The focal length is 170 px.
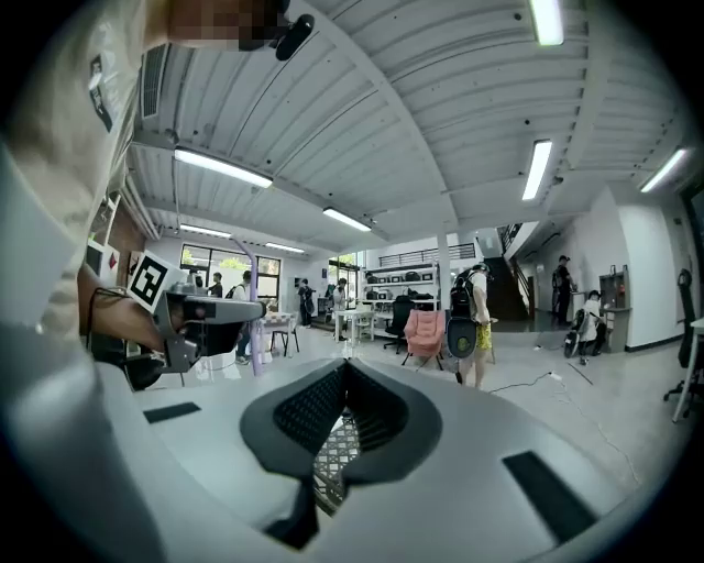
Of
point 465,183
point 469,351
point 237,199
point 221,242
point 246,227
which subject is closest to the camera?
point 469,351

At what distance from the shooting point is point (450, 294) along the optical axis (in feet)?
5.66

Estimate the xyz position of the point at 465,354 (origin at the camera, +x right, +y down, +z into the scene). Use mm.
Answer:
(1187, 779, 1428)

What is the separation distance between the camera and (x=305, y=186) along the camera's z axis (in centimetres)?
246.8

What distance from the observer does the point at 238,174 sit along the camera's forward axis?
1572 mm

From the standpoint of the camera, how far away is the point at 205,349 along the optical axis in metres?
0.19

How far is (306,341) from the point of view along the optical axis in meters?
3.81

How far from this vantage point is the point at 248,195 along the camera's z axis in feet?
8.27

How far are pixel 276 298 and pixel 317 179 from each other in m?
4.28

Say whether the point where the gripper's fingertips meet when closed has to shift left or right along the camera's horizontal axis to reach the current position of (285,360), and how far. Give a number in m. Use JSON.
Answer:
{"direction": "left", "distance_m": 1.135}

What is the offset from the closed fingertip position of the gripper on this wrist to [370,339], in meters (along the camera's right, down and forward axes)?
(0.485, 1.437, 3.859)

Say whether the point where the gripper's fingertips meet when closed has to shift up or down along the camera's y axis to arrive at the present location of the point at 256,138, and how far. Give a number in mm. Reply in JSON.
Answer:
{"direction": "up", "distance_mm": 1700}

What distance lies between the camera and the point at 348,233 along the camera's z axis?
4448 millimetres

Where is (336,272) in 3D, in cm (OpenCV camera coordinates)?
(-48.2, -23.2, 537.6)

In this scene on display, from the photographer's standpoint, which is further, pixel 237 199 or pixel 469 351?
pixel 237 199

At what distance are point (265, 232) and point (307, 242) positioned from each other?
124.9cm

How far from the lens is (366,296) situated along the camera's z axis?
4392 mm

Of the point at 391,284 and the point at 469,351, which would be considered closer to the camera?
the point at 469,351

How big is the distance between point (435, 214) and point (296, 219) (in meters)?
3.10

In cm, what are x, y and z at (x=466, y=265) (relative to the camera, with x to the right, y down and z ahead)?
(584.4, -69.1, 736.2)

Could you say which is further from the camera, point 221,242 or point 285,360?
point 221,242

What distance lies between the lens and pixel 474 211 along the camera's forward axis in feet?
9.59

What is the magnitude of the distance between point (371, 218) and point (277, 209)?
1.94m

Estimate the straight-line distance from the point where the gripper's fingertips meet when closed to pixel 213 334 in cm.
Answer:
21.8

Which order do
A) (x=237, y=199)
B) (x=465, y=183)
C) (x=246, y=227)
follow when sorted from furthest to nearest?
(x=246, y=227) → (x=237, y=199) → (x=465, y=183)

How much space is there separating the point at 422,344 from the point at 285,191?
10.318ft

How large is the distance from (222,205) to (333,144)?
261.3cm
